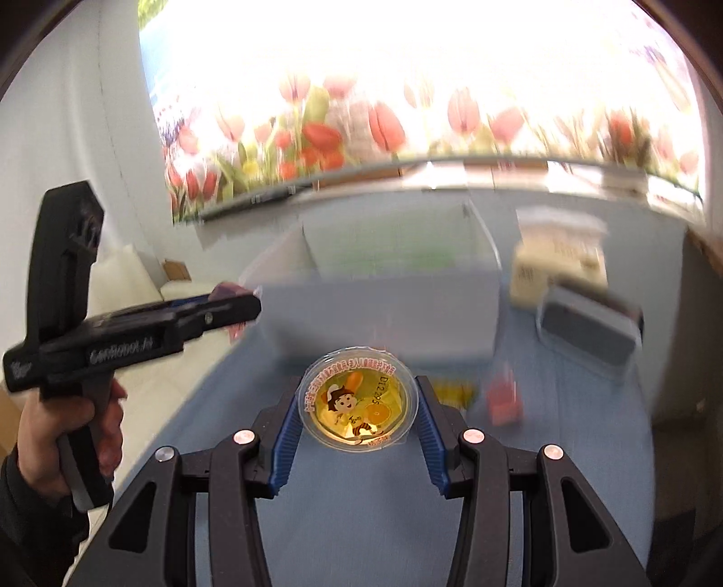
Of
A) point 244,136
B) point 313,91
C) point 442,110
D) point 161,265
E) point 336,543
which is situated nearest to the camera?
point 336,543

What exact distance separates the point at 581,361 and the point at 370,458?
0.849 feet

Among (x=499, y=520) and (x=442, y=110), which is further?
(x=442, y=110)

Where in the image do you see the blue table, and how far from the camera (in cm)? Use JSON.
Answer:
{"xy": [361, 496], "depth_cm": 19.9}

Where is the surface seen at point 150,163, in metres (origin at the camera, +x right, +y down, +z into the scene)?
(-0.827, -0.598, 0.766)

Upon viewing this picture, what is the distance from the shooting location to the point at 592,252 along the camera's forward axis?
25.7 cm

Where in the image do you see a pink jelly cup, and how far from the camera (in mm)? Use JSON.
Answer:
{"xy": [503, 399], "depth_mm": 221}

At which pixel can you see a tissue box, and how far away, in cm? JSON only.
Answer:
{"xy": [561, 266], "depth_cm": 27.1}

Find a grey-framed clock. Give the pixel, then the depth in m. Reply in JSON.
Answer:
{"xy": [588, 333], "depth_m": 0.224}

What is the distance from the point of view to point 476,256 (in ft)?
1.16

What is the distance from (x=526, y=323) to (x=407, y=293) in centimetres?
18.3

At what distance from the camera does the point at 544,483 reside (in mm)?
49

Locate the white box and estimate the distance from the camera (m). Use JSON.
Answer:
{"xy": [384, 312], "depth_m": 0.281}

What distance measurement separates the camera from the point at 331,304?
28.9cm

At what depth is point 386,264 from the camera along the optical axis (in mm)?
467

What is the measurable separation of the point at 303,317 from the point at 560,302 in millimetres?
291

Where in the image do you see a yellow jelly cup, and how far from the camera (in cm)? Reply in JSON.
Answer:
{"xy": [359, 397], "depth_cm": 10.2}

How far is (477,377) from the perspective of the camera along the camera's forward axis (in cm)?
27.3

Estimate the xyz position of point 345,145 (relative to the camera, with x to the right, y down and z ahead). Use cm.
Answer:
(-2.1, -32.3, 46.9)

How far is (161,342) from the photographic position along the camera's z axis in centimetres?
10.6

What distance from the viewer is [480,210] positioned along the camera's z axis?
0.46 m

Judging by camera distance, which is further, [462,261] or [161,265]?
[161,265]

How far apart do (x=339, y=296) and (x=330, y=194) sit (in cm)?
39.2
